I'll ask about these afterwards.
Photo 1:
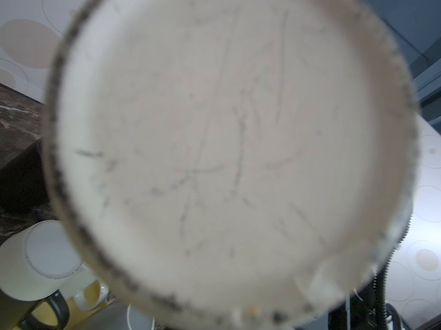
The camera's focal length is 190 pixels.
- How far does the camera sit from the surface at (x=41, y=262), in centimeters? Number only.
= 19.8
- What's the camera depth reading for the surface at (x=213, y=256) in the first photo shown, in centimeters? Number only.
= 6.4
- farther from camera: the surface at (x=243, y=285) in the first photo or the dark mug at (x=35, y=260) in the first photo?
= dark mug at (x=35, y=260) in the first photo
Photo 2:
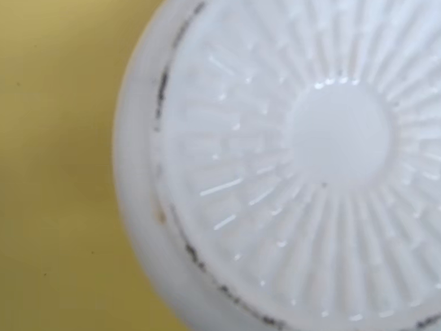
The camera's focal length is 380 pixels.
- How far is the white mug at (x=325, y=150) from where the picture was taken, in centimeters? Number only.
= 7.2
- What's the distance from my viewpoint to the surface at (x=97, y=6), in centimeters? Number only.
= 17.1
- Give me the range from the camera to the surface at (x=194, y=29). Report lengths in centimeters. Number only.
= 7.4
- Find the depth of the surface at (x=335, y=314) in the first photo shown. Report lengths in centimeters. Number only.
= 15.5
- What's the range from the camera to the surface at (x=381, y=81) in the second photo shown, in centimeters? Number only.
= 7.4
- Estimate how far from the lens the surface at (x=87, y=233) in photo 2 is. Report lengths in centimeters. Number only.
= 15.4
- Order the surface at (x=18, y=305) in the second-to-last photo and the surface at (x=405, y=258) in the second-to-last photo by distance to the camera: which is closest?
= surface at (x=18, y=305) in the second-to-last photo
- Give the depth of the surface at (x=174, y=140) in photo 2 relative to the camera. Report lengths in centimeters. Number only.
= 7.0
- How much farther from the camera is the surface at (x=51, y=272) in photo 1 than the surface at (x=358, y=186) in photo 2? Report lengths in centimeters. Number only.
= 13.0
